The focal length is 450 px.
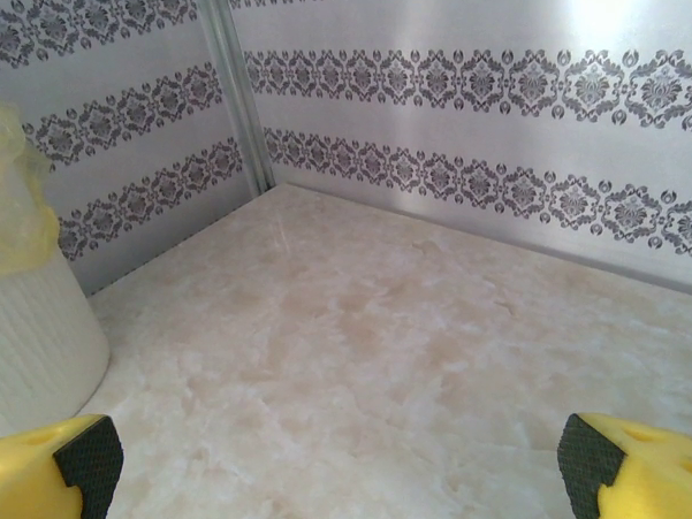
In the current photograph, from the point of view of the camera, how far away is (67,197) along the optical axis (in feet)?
2.16

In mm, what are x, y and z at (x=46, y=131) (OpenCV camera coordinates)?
(-413, -177, 615)

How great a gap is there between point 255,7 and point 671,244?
2.147ft

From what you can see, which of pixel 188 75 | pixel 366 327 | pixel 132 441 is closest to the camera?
pixel 132 441

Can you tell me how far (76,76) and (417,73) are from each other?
1.541 feet

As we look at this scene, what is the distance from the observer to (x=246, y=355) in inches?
20.16

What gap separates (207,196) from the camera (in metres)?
0.84

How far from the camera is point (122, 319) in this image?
60.2cm

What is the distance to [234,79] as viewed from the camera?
0.79 metres

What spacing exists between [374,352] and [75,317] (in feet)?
1.05

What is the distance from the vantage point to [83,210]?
0.68 meters

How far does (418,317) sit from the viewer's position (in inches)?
20.43

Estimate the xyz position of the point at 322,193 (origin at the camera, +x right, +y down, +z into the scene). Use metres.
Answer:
(-0.042, -0.118, 0.817)

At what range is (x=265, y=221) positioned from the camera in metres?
0.77

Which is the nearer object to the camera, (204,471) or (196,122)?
(204,471)

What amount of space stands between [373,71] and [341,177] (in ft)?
0.65

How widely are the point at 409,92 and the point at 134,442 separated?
0.52 m

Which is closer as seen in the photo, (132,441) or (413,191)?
(132,441)

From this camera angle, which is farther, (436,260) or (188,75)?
(188,75)

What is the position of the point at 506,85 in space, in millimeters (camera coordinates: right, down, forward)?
(182, -197, 517)

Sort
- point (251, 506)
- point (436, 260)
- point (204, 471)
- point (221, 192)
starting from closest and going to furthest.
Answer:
point (251, 506) < point (204, 471) < point (436, 260) < point (221, 192)

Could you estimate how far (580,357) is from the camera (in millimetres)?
438
